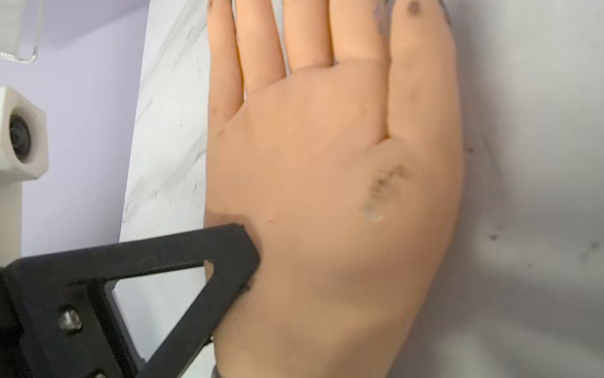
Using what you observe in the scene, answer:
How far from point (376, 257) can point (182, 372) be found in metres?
0.068

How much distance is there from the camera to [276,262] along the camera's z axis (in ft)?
0.430

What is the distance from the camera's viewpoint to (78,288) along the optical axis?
12.3cm

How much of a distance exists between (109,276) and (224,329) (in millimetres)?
42

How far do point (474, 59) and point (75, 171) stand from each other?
49.6cm

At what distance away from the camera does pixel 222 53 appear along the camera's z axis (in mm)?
174

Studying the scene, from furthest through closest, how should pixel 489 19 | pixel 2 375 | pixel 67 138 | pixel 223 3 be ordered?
pixel 67 138
pixel 223 3
pixel 489 19
pixel 2 375

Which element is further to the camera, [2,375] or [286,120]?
[286,120]

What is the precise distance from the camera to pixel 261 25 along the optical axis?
16.5cm

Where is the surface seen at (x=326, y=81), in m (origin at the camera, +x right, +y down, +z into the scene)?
(0.006, -0.032, 0.136)

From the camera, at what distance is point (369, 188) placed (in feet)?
0.375

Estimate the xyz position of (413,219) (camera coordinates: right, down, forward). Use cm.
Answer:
(2.6, 0.7, 11.2)

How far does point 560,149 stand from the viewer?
11.4 centimetres

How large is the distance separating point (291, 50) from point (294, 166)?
44mm

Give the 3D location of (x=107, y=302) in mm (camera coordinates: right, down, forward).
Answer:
(-70, 38, 136)

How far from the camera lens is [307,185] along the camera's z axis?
0.129 meters

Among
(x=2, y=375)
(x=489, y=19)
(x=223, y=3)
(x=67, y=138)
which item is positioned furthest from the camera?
(x=67, y=138)

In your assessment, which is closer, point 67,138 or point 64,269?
point 64,269

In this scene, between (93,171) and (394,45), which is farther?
(93,171)

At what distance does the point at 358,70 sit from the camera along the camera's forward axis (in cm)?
13.3

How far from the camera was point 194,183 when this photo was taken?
11.62 inches

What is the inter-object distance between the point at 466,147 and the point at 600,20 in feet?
0.122

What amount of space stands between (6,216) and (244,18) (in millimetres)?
125
